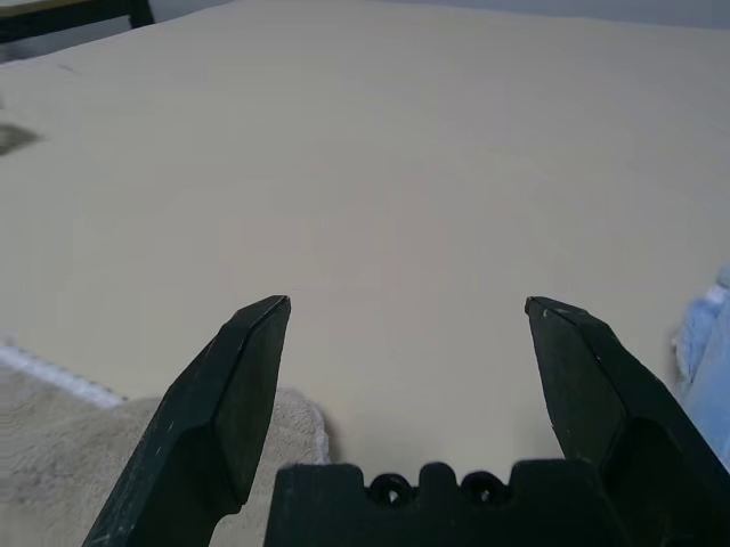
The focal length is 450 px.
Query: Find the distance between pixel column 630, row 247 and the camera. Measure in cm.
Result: 28.4 cm, roughly.
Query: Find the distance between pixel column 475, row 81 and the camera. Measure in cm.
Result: 53.6 cm, roughly.
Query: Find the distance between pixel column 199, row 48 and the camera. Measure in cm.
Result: 67.4 cm, roughly.
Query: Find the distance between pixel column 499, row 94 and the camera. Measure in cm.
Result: 50.0 cm, roughly.
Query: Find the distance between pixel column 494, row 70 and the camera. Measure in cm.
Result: 56.5 cm, roughly.
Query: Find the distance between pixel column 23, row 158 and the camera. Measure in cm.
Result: 39.5 cm, roughly.
